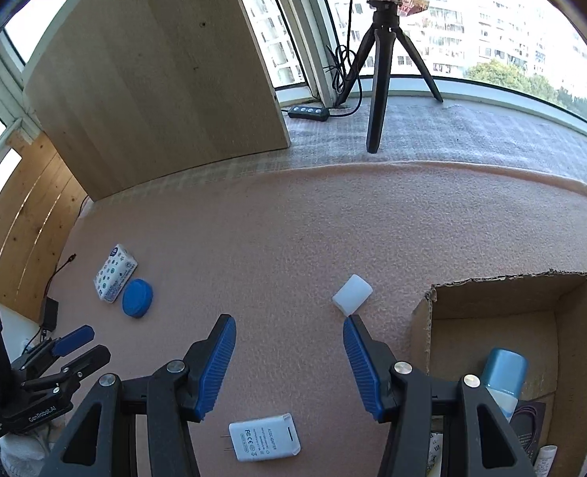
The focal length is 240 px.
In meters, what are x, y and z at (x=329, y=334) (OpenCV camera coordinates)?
(0.030, 0.077, 0.185)

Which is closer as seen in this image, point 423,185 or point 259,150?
point 423,185

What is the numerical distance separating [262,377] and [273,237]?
5.38 inches

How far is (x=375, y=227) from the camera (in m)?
0.22

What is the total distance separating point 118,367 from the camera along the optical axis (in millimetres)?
220

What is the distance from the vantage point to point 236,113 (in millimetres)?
293

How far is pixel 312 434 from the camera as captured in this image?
144mm

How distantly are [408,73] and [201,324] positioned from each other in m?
0.49

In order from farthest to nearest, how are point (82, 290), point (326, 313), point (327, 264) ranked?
1. point (82, 290)
2. point (327, 264)
3. point (326, 313)

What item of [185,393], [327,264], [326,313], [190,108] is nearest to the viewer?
[185,393]

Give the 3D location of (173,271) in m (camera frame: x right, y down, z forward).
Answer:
(-0.145, 0.038, 0.268)

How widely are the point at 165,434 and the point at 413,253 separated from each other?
0.701 feet

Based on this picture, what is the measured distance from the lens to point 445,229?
20.0cm

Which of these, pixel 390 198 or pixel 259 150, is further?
pixel 259 150

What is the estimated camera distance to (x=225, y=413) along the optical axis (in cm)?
16.8

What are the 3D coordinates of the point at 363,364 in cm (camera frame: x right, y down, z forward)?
(2.7, 4.7, 8.0)

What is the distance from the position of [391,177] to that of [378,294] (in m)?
0.13

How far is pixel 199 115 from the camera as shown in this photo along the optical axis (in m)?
0.30

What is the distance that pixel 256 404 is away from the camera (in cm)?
16.8

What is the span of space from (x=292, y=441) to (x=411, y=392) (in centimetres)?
13.2

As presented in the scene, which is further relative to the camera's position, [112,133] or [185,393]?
[112,133]

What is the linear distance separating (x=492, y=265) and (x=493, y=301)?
0.196 ft

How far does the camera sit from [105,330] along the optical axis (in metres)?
0.26
